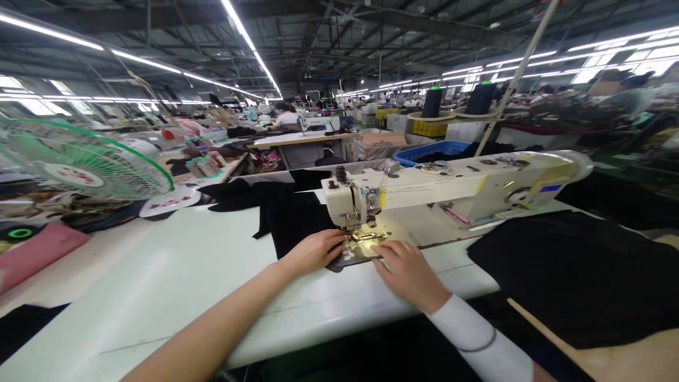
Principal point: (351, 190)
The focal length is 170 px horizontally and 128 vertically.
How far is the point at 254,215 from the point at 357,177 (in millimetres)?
401

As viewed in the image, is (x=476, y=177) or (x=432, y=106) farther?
(x=432, y=106)

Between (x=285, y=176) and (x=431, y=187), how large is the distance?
938 mm

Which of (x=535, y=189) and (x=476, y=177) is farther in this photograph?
(x=535, y=189)

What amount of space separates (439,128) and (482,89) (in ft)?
14.461

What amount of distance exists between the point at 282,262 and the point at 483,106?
783 mm

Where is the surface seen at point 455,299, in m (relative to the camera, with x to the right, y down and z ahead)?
(0.153, 0.214, 0.243)

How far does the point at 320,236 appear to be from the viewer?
361 mm

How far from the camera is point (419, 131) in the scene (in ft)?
15.693

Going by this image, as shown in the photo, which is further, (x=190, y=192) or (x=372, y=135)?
(x=372, y=135)

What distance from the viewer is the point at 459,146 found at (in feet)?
4.591

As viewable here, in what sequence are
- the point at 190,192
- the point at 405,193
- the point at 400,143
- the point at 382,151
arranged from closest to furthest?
the point at 405,193
the point at 190,192
the point at 382,151
the point at 400,143

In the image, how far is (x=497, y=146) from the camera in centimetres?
112.6

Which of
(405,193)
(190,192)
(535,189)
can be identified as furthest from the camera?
(190,192)

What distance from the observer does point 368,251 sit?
1.264ft

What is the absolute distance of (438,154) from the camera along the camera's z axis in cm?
143.5

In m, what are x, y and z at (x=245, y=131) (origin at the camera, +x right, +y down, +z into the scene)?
(-1.558, -1.136, 2.416)

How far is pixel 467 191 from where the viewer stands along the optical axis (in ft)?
1.076

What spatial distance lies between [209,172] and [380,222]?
1.125 m

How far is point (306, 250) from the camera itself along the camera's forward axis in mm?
329

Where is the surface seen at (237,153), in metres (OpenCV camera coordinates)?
(-0.941, -0.405, 1.359)

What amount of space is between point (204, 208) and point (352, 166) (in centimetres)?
82.0

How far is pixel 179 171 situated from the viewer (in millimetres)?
1168
